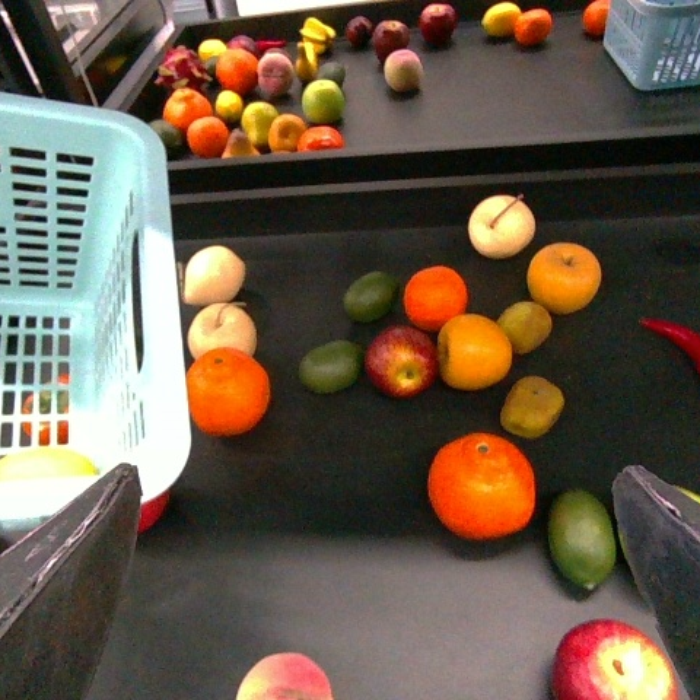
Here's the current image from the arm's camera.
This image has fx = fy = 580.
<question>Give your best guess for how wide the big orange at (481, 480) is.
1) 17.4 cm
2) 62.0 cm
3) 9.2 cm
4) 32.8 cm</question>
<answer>3</answer>
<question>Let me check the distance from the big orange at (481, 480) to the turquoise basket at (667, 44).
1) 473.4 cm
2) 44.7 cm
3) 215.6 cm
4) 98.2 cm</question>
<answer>4</answer>
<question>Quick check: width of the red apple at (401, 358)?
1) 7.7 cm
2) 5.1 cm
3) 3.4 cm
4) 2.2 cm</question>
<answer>1</answer>
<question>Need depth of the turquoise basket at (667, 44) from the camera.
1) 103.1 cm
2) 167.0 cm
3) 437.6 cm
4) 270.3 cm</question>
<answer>1</answer>
